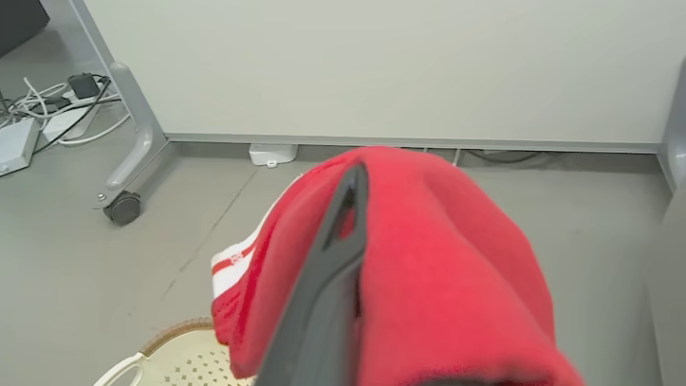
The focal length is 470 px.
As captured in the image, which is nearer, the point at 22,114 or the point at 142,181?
the point at 142,181

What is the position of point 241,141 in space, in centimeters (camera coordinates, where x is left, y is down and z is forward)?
(20.4, -10.5, 94.1)

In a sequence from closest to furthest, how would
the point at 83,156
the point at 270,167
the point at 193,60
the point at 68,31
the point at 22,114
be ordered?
the point at 193,60
the point at 270,167
the point at 83,156
the point at 22,114
the point at 68,31

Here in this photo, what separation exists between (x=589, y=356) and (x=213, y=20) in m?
0.733

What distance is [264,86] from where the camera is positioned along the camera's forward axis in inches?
32.39

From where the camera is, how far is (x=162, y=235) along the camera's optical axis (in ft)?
2.866

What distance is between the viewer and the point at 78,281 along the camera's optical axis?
0.834 m

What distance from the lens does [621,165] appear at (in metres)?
0.765

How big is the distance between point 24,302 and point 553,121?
3.036 ft

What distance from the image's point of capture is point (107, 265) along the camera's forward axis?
846 millimetres

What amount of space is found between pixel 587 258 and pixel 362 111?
0.425 metres

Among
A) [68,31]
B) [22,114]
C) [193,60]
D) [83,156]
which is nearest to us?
[193,60]

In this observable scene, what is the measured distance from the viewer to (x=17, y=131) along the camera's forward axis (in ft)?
4.065

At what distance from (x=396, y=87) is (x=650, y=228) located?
0.448 meters

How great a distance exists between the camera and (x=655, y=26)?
558 mm

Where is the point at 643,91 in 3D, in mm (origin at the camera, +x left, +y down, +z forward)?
(-435, -146, 625)

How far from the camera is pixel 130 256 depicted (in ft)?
2.791

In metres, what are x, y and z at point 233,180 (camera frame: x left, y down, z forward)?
(0.220, -0.027, 0.949)

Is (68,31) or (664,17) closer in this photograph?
(664,17)

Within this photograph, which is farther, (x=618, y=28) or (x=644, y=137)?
(x=644, y=137)

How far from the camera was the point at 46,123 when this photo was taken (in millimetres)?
1267

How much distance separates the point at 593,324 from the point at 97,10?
0.926 m

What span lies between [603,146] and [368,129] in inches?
15.46
